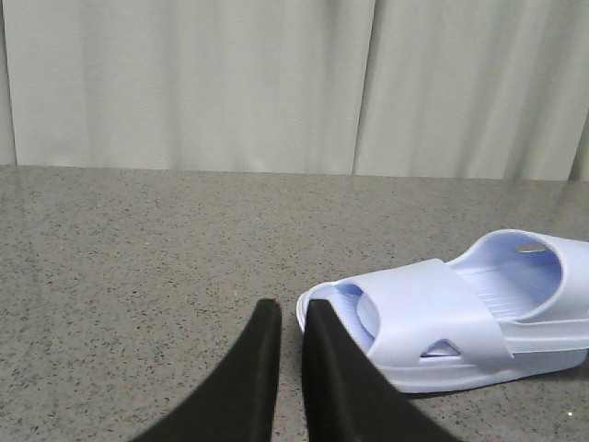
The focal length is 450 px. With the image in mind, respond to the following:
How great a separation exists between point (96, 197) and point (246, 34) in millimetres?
260

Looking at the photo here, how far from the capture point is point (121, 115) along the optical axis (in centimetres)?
55.7

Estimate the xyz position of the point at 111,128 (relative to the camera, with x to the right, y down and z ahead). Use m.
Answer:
(-0.225, -0.091, 0.561)

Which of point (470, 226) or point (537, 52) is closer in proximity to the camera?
point (470, 226)

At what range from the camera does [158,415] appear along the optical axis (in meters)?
0.268

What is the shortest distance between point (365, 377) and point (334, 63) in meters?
0.554

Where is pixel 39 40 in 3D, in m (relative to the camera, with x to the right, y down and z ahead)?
(-0.279, -0.178, 0.500)

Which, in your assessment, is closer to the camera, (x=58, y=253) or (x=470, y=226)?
(x=58, y=253)

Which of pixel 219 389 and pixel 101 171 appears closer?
pixel 219 389

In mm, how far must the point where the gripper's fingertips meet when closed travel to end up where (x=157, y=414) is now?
195

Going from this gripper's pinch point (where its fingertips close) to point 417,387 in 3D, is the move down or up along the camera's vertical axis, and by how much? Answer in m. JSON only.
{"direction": "down", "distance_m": 0.086}

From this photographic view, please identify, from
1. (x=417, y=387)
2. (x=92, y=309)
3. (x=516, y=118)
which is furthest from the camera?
(x=516, y=118)

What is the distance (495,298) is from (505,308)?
0.055ft

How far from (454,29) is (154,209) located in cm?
45.5

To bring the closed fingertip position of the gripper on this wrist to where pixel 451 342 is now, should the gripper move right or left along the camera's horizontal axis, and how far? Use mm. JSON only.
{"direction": "right", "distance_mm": 100}

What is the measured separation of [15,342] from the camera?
0.997ft

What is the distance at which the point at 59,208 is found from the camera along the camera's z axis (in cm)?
47.0

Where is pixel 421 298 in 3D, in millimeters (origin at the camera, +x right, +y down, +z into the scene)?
(86, 66, 312)

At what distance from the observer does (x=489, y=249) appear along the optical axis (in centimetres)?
37.5

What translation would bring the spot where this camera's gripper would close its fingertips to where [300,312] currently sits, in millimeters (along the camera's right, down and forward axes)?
(4, 47, 215)

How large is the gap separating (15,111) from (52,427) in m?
0.404

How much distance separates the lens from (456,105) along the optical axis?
669mm

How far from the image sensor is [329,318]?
100 mm

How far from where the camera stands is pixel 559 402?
0.318m

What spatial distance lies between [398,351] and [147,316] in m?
0.184

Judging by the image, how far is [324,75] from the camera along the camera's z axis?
0.594 meters

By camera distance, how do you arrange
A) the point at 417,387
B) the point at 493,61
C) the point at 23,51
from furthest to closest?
the point at 493,61
the point at 23,51
the point at 417,387
